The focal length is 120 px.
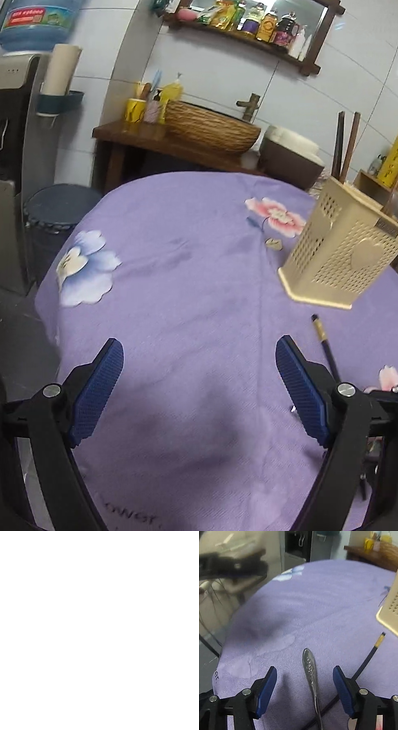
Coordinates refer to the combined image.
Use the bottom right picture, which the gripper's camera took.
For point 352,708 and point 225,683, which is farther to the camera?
point 225,683

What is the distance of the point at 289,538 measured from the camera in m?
0.822

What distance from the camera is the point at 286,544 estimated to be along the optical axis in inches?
35.23

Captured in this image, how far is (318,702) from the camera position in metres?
0.122

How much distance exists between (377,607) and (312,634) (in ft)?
0.542

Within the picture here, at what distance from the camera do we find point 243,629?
0.195 meters

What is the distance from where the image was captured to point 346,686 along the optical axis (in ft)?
0.261

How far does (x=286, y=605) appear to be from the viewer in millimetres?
225

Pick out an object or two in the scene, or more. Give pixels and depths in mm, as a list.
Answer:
- metal spoon (314,687): 132 mm

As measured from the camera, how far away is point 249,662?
15.7 cm

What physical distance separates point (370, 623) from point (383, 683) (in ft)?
0.368

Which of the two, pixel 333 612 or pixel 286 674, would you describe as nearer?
pixel 286 674

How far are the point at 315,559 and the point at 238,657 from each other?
976 mm

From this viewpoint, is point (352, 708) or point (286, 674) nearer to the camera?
point (352, 708)

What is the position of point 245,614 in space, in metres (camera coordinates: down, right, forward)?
(-0.031, -0.102, 0.218)

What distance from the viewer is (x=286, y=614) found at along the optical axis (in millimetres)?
209

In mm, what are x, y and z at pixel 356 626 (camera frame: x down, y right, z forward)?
(-8, 98, 190)

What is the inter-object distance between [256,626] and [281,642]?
0.057 m
